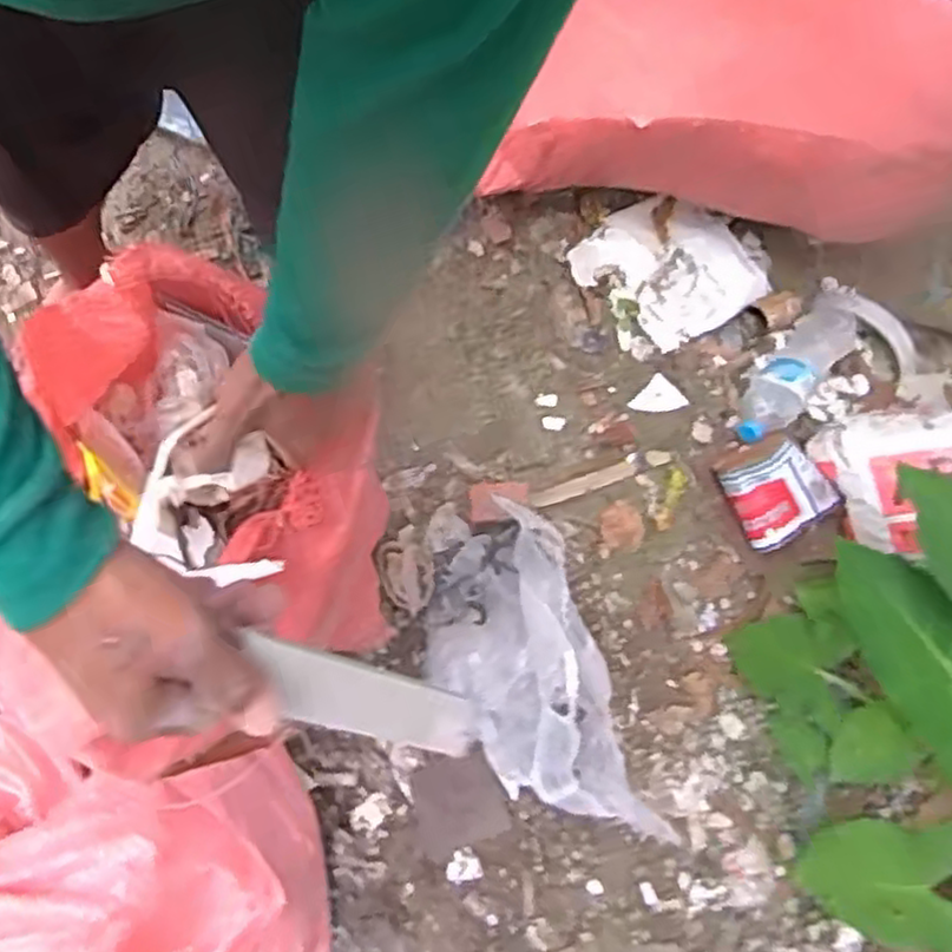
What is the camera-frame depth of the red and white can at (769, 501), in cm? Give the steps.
Opposite edges: (739, 446), (799, 537)
True span across the view ≈ 15.7 cm
Span in the image = sqrt((799 - 739)^2 + (537 - 446)^2) = 109 px
Focal length ≈ 830 px
Depth = focal length * true span / span in the image = 830 * 15.7 / 109 = 119.6 cm
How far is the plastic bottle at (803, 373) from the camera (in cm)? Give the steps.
Opposite edges: (850, 307), (738, 433)
True span across the view ≈ 26.1 cm
Span in the image = sqrt((850 - 738)^2 + (433 - 307)^2) = 169 px
Depth = focal length * true span / span in the image = 830 * 26.1 / 169 = 128.2 cm
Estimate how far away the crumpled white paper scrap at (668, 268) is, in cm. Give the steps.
Opposite edges: (621, 346), (759, 247)
True span across the view ≈ 27.7 cm
Span in the image = sqrt((759 - 621)^2 + (346 - 247)^2) = 170 px
Depth = focal length * true span / span in the image = 830 * 27.7 / 170 = 135.2 cm
